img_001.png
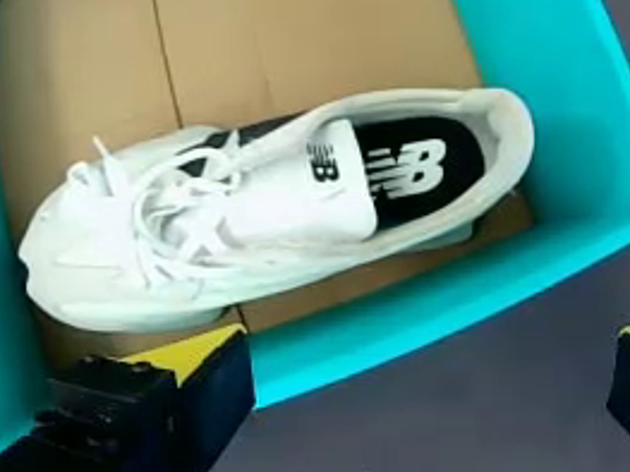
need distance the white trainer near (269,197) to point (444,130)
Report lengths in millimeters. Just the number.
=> 115
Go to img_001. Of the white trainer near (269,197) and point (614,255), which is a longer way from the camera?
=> point (614,255)
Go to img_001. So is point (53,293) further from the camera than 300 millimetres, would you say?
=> No
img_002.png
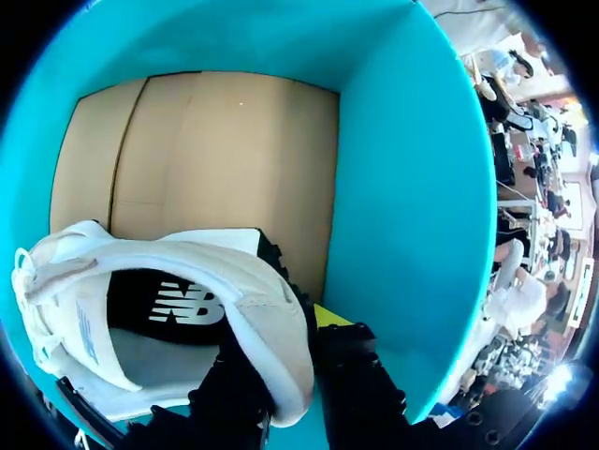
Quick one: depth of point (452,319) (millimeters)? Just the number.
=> 52
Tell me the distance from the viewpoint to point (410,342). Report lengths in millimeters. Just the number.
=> 69
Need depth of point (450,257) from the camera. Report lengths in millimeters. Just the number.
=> 59
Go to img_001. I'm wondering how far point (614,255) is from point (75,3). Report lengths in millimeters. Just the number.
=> 446
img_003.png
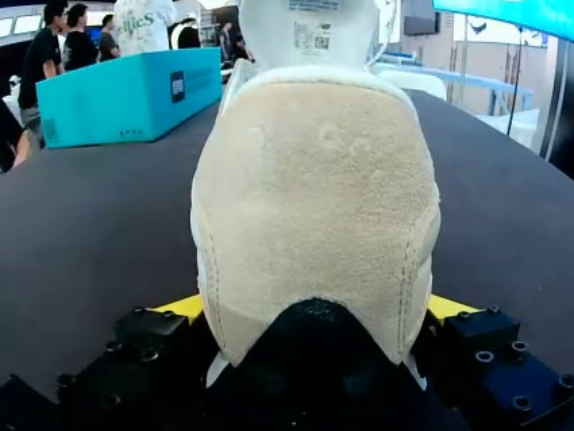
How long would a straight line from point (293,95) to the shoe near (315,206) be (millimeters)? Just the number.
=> 28
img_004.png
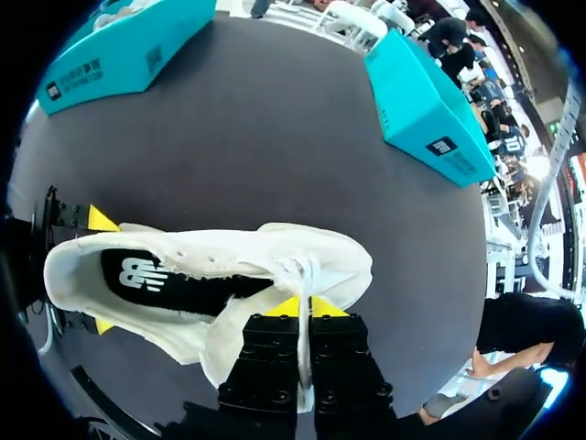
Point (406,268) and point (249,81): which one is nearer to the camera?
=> point (249,81)
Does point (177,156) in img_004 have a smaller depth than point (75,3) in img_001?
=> Yes
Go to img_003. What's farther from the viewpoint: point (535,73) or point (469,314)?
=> point (535,73)
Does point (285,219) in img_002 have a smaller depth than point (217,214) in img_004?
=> Yes
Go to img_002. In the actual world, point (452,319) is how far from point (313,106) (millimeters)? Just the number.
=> 191
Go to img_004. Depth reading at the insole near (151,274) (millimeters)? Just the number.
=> 116
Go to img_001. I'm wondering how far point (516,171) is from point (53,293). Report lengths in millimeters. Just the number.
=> 246
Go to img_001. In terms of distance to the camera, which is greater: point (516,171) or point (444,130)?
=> point (444,130)
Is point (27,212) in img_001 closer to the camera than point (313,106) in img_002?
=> No
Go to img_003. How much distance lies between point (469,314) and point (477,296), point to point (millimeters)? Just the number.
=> 91
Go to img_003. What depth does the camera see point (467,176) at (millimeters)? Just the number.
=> 280
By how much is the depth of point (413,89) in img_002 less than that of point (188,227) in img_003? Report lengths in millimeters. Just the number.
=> 144
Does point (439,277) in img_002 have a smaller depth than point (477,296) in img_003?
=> Yes
